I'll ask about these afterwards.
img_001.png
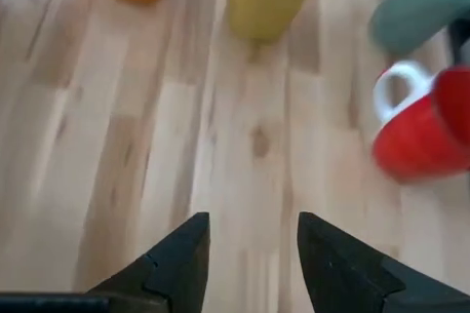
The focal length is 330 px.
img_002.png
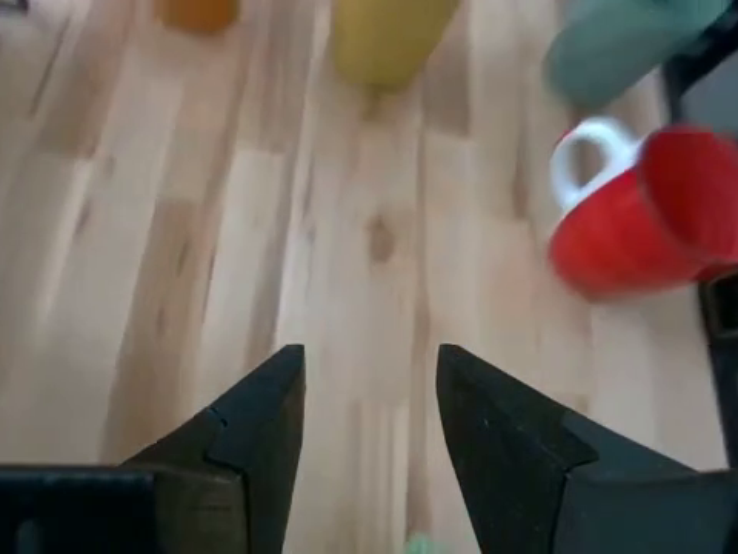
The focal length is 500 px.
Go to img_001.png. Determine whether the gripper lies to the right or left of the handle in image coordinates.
left
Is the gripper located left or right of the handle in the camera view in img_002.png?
left
